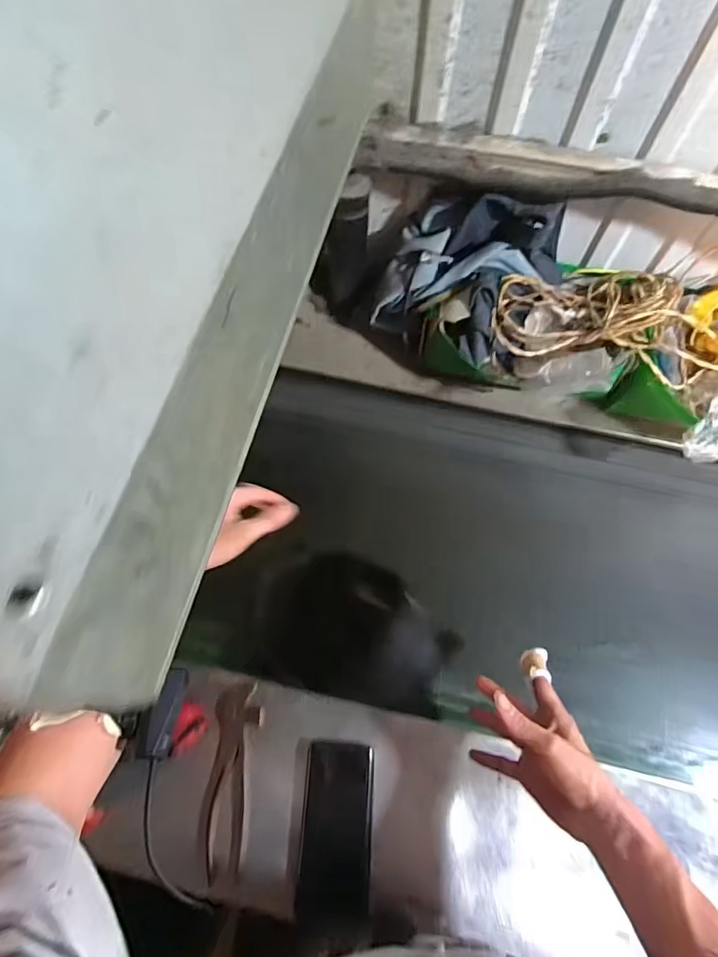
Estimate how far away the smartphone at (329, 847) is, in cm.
56.8
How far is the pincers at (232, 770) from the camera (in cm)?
59.0
